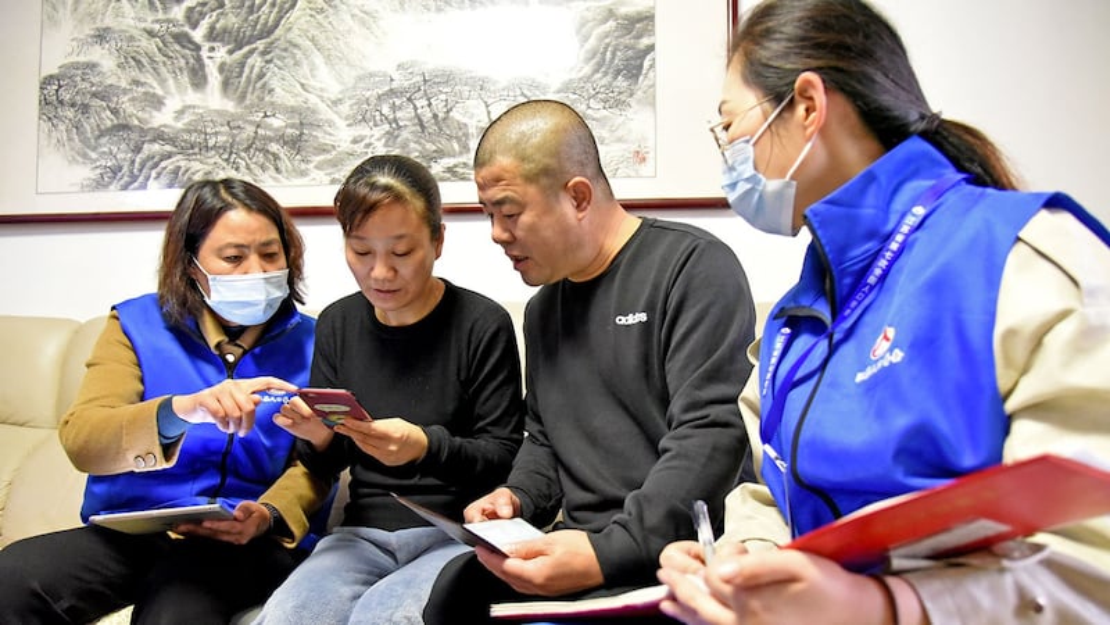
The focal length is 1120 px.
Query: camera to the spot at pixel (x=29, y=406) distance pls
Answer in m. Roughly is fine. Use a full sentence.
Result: The spot at pixel (x=29, y=406) has a depth from the camera of 2.4 m.
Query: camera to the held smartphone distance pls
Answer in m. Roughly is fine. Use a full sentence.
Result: The held smartphone has a depth from the camera of 1.6 m.
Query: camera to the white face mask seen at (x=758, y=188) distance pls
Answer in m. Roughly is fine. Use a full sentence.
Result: The white face mask seen at (x=758, y=188) has a depth from the camera of 1.3 m.
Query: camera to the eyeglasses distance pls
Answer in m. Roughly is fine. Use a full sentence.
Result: The eyeglasses have a depth from the camera of 1.3 m.
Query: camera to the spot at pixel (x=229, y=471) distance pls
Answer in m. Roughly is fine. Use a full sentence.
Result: The spot at pixel (x=229, y=471) has a depth from the camera of 1.9 m.
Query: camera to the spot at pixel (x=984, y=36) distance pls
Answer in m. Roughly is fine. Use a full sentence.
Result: The spot at pixel (x=984, y=36) has a depth from the camera of 2.2 m.
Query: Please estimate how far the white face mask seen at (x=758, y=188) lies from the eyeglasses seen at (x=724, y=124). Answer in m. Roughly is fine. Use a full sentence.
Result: The vector from the white face mask seen at (x=758, y=188) to the eyeglasses seen at (x=724, y=124) has a length of 0.1 m.
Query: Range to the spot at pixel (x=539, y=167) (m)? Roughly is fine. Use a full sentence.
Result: Measured from the camera, the spot at pixel (x=539, y=167) is 1.7 m away.
